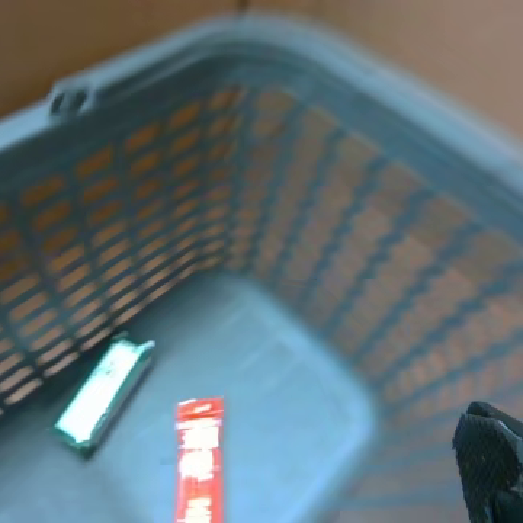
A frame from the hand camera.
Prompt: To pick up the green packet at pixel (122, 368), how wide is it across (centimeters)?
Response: roughly 3.9 centimeters

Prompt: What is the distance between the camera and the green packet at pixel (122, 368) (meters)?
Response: roughly 0.410 meters

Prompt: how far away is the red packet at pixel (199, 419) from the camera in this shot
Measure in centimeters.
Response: roughly 41.2 centimeters

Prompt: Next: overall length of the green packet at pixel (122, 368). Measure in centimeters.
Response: roughly 9.6 centimeters

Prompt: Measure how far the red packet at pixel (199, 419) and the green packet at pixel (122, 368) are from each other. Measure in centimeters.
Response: roughly 8.0 centimeters

